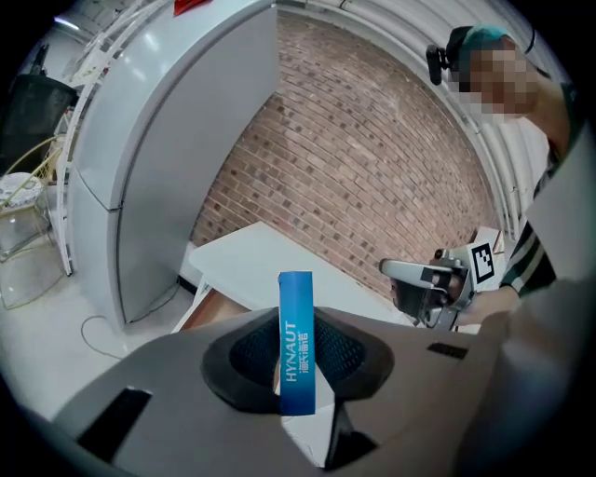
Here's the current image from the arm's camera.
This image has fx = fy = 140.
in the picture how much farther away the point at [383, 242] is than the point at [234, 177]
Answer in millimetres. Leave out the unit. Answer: 123
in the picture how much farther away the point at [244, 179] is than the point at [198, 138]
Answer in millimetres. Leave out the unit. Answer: 351
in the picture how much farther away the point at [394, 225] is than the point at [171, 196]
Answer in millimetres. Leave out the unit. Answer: 397
